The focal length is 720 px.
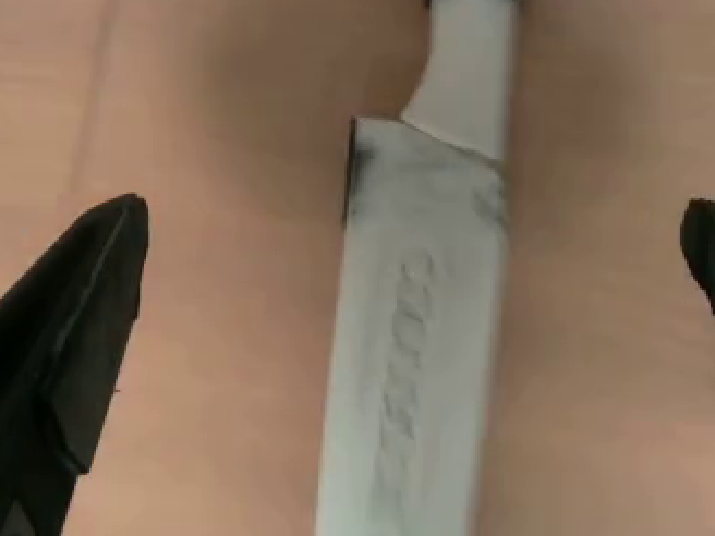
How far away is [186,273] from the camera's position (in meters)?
0.22

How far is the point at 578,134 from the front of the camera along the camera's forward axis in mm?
220

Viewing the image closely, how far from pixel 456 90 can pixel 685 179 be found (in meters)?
0.08

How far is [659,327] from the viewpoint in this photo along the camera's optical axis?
0.21 meters

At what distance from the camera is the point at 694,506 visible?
0.21 m

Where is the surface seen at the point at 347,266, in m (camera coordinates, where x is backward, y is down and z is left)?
(-0.211, -0.001, 0.003)

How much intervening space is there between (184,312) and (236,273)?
2.0 centimetres

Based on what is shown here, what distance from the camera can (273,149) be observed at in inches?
8.84

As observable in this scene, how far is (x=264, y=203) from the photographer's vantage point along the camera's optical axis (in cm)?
22.3

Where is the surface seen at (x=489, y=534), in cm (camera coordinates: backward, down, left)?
(-21.4, 7.9, -3.9)

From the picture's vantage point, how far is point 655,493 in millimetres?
212

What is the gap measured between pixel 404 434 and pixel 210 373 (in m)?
0.06

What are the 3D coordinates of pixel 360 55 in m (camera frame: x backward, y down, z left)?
(-0.225, -0.068, -0.001)

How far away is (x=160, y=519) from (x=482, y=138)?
149 millimetres

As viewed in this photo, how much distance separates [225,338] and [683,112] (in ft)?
0.52

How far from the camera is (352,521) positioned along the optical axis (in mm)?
205

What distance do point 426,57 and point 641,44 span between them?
6.8 centimetres

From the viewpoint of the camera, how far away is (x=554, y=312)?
21.6cm
